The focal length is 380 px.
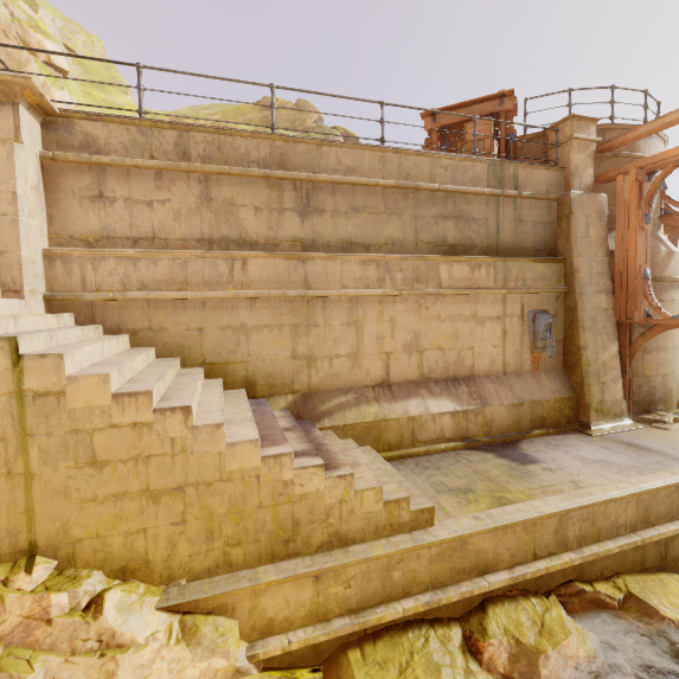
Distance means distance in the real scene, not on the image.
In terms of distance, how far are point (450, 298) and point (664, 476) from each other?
176 inches

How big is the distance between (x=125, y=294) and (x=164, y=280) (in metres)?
0.60

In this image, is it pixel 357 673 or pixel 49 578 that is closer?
pixel 49 578

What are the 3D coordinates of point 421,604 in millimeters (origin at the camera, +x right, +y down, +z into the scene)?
(959, 3097, 4539)

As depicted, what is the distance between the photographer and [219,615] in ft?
13.0

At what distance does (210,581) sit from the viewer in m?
4.03

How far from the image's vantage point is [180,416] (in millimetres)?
3864

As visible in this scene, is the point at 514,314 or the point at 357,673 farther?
the point at 514,314

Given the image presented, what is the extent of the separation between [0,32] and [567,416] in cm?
2476

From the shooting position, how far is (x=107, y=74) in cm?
2308

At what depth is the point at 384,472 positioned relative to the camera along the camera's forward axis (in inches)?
213

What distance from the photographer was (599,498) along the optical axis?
546cm

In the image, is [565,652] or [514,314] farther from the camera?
[514,314]

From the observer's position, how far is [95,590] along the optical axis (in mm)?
3615

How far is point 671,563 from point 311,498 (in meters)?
6.04

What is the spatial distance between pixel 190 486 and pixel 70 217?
4.69 meters

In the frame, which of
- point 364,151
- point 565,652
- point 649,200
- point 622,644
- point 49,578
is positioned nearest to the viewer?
point 49,578

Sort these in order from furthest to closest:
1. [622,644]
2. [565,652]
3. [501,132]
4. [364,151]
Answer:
[501,132], [364,151], [622,644], [565,652]

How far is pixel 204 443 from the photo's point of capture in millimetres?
3949

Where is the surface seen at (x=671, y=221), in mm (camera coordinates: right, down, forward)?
(8535, -3061, 9580)

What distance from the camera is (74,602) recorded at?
11.4ft

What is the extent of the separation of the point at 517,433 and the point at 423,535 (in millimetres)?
4192

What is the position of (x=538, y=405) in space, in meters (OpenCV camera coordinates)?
(4.24, 1.40, 8.09)
